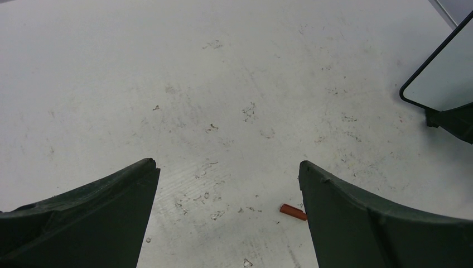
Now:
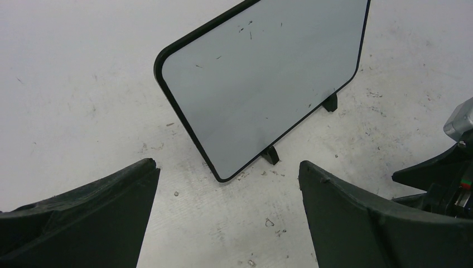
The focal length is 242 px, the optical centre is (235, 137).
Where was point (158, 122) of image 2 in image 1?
[125, 161]
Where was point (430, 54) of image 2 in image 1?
[401, 74]
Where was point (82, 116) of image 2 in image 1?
[38, 160]
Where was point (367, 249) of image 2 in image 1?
on the gripper
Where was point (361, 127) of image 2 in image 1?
[337, 154]
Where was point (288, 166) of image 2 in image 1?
[265, 201]
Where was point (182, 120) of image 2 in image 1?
hidden
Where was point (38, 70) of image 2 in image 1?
out of view
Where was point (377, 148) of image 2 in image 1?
[353, 175]
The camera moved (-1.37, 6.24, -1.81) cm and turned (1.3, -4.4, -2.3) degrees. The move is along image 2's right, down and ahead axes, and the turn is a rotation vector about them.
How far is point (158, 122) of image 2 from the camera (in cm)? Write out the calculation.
Match in image 1: (125, 161)
Lens distortion: small
With the camera's turn undone = (125, 161) rotated by (-1.3, 4.4, 2.3) degrees = (146, 162)
Parallax in y = 162 − 122 = 40 px
Pixels from centre = 162 − 137 = 25 px
Depth = (focal length × move down − pixels from centre × move ahead) ÷ parallax = (242 × 6.24 − 25 × (-1.81)) ÷ 40 = (1510.08 − (-45.25)) ÷ 40 = 1555.33 ÷ 40 = 38.9 cm
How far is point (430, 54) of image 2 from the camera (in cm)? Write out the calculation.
Match in image 1: (401, 74)
Lens distortion: small
With the camera's turn undone = (401, 74) rotated by (-1.3, 4.4, 2.3) degrees = (431, 84)
Parallax in y = 84 − 54 = 30 px
Pixels from centre = 84 − 137 = -53 px
Depth = (focal length × move down − pixels from centre × move ahead) ÷ parallax = (242 × 6.24 − (-53) × (-1.81)) ÷ 30 = (1510.08 − 95.93) ÷ 30 = 1414.15 ÷ 30 = 47.1 cm
